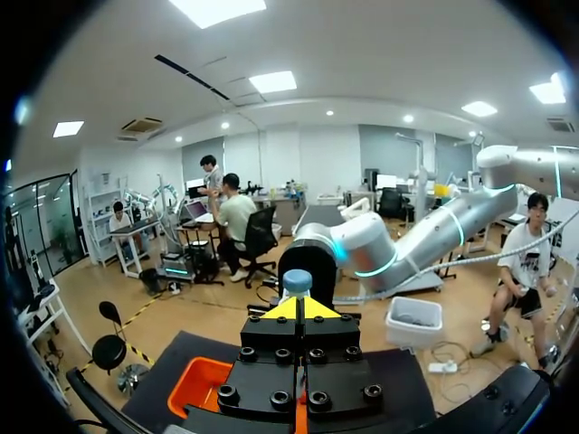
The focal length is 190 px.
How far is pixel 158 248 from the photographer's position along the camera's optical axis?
3399mm

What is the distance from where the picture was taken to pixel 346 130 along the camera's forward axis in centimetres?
446.2

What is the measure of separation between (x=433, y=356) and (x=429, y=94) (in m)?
3.557

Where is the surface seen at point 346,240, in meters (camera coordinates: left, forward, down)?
(-0.089, 0.345, 0.026)

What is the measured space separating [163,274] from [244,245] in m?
1.380

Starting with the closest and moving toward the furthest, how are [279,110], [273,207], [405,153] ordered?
[273,207] < [279,110] < [405,153]

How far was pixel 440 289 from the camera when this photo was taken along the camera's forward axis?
1632 millimetres

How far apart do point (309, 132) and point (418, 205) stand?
3.651m

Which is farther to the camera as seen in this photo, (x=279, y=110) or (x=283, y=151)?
(x=283, y=151)

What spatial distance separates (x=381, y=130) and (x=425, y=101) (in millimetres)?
1988

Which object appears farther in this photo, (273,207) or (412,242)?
(273,207)

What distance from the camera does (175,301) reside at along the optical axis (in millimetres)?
1716

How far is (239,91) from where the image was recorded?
2.378 metres

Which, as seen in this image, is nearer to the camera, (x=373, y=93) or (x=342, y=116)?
(x=373, y=93)

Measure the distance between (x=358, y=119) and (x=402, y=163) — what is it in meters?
1.695

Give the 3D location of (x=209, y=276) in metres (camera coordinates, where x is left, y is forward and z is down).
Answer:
(1.164, 2.265, 0.659)

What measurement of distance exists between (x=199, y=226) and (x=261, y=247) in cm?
75.3

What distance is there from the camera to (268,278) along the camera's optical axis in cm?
227.7

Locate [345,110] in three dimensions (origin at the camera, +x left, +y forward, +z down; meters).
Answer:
(-0.965, 3.392, -2.390)

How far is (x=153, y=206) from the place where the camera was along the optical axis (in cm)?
193.6

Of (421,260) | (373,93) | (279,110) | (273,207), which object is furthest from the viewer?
(279,110)

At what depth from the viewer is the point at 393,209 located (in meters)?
3.380

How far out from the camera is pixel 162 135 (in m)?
3.110
